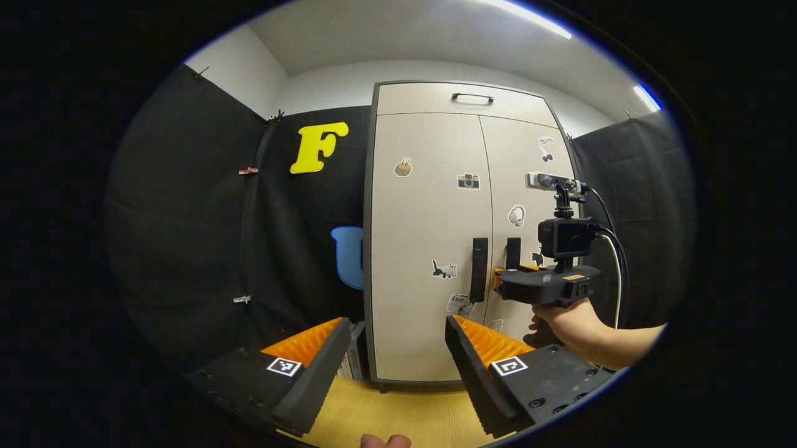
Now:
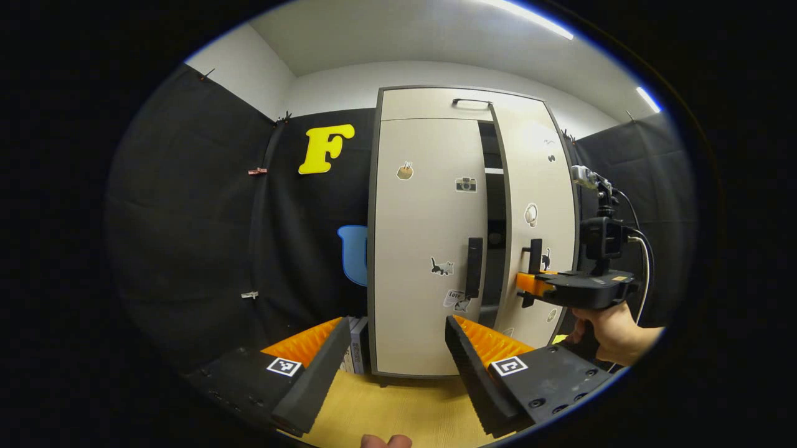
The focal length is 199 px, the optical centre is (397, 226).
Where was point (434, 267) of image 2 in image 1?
[436, 270]
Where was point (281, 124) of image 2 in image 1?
[273, 123]
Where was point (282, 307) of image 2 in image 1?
[275, 311]
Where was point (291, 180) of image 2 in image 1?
[283, 180]
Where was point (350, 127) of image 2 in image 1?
[343, 125]
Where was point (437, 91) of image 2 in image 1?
[436, 86]
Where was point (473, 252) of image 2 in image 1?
[478, 254]
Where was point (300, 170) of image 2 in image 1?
[292, 170]
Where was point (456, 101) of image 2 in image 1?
[455, 95]
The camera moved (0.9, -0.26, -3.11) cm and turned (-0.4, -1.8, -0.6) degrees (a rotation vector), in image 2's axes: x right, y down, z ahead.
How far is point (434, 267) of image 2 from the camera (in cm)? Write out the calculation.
Same point in image 1: (436, 270)
Lens distortion: small
Corrected for the turn = (436, 270) rotated by (0.4, 1.8, 0.6) degrees = (442, 269)
Shift in x = 442 − 434 = 8 px, too small to triangulate
Depth by eye ≈ 42.5 cm
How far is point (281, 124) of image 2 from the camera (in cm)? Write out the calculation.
Same point in image 1: (273, 123)
Lens distortion: too large to triangulate
Depth by eye ≈ 86.6 cm
